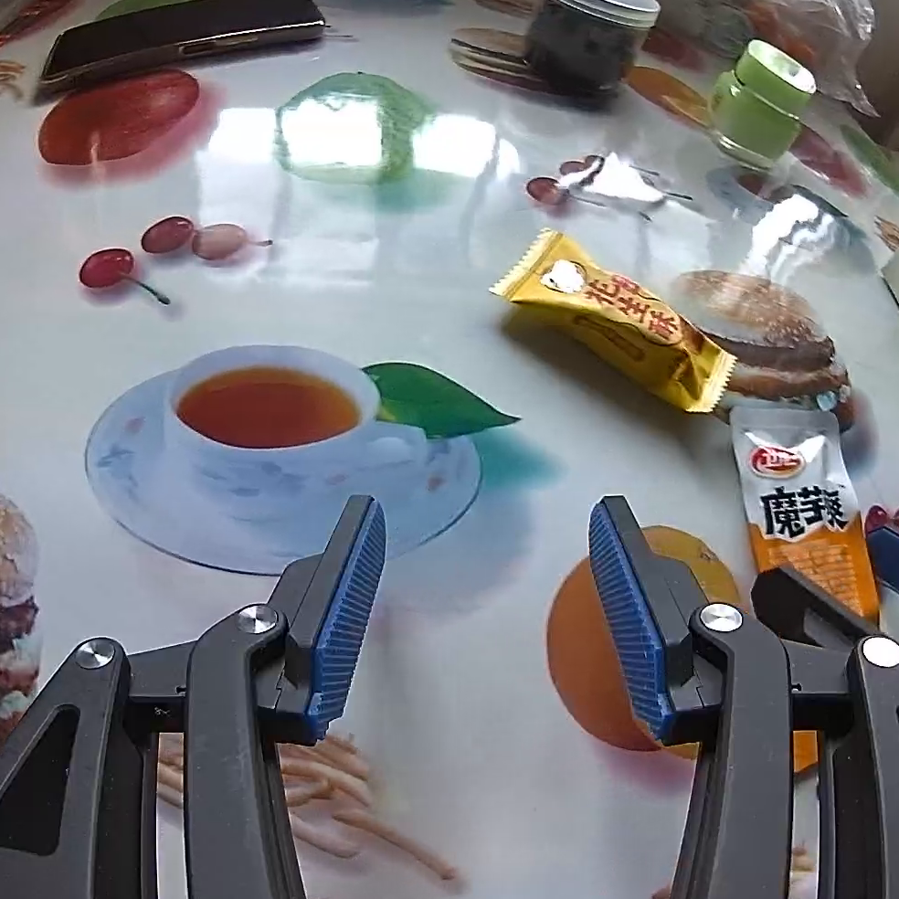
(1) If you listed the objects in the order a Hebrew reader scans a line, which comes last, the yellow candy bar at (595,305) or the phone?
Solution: the phone
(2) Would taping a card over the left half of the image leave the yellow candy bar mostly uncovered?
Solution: yes
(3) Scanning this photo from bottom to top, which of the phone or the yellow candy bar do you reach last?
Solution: the phone
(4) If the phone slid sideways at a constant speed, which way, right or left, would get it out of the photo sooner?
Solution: left
